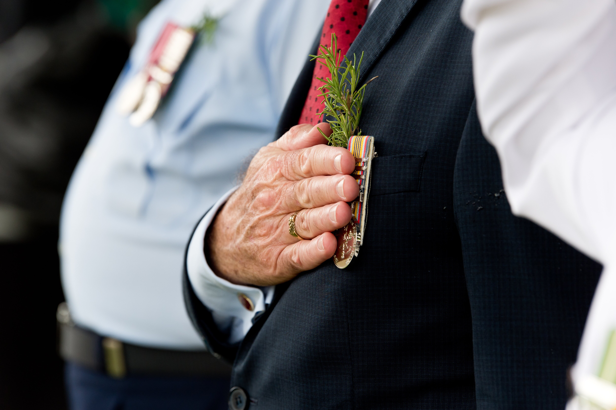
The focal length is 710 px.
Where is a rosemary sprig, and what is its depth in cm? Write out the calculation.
Location: (341, 93)
Edges: (335, 34), (346, 146)
Span in pixels = sqrt((346 - 335)^2 + (146 - 34)^2) = 113 px
True span ≈ 7.8 cm
Depth = focal length * true span / span in pixels = 710 * 7.8 / 113 = 49.0 cm
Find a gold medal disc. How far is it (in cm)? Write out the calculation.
Location: (345, 244)
Edges: (340, 268), (351, 220)
Span in pixels = sqrt((351 - 340)^2 + (268 - 220)^2) = 49 px
True span ≈ 3.4 cm
Depth = focal length * true span / span in pixels = 710 * 3.4 / 49 = 49.3 cm
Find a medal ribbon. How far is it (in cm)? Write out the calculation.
Location: (360, 170)
Edges: (358, 223), (360, 135)
Span in pixels = sqrt((360 - 358)^2 + (223 - 135)^2) = 88 px
True span ≈ 5.9 cm
Depth = focal length * true span / span in pixels = 710 * 5.9 / 88 = 47.6 cm
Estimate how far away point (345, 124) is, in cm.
48.5
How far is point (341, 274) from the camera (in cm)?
48.5
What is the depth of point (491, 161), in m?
0.42
